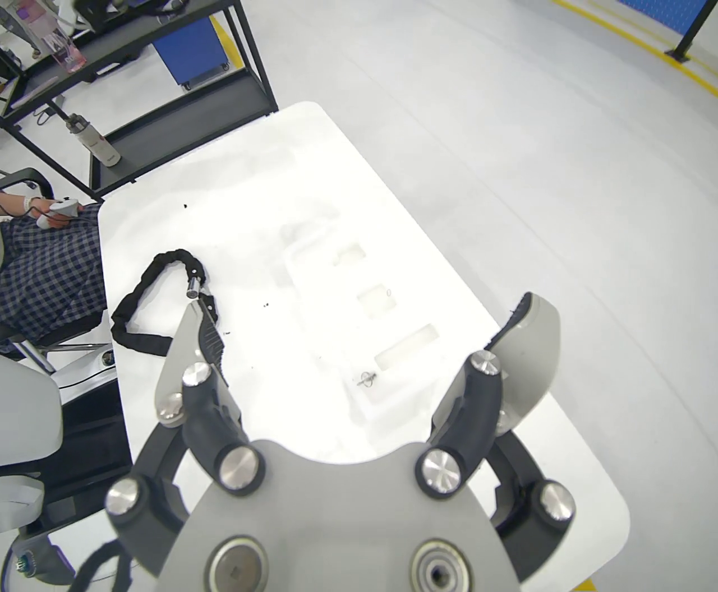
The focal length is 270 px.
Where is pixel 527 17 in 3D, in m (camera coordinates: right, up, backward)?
(1.228, 1.856, -1.696)

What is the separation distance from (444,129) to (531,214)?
0.614 metres

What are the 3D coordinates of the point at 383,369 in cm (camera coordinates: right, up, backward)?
(4.4, -12.2, -37.5)

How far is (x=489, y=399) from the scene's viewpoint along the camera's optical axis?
0.075m

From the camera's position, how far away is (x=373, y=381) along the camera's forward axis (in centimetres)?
36.8

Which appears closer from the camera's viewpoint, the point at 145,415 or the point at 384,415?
the point at 384,415

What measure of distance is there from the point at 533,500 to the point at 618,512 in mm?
442

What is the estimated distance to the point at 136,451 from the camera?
39.5 cm

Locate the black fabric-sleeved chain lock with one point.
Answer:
[145,282]

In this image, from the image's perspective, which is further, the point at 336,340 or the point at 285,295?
the point at 285,295

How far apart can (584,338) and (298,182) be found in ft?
3.514

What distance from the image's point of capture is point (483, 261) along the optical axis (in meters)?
1.044

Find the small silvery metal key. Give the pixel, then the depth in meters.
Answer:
[366, 379], 0.368 meters

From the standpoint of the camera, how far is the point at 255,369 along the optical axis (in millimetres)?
428

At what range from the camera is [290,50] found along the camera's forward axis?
1775 mm

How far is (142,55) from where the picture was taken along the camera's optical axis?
2142 mm

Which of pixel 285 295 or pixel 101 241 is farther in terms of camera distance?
pixel 101 241

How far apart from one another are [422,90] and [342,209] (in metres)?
1.417

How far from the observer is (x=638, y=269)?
0.966 meters
